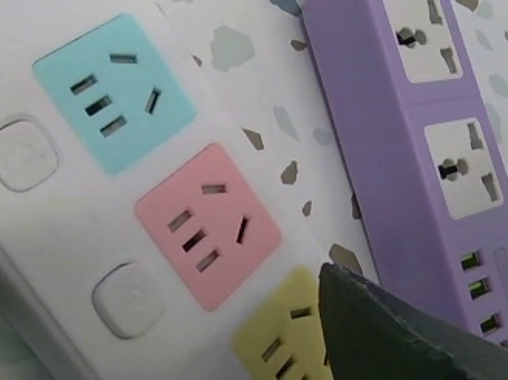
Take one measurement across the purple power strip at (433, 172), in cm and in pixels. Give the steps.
Real size: about 5.6 cm
Edge pixels: (357, 197), (498, 151)
Size in the image = sqrt((498 - 357)^2 + (197 - 151)^2) = 148 px
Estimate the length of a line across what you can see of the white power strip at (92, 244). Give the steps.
Real size: about 7.6 cm
Edge pixels: (4, 309), (243, 135)
Size in the image = sqrt((243 - 4)^2 + (309 - 135)^2) = 296 px
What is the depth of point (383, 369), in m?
0.102
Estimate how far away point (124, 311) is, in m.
0.137
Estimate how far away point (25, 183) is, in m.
0.133
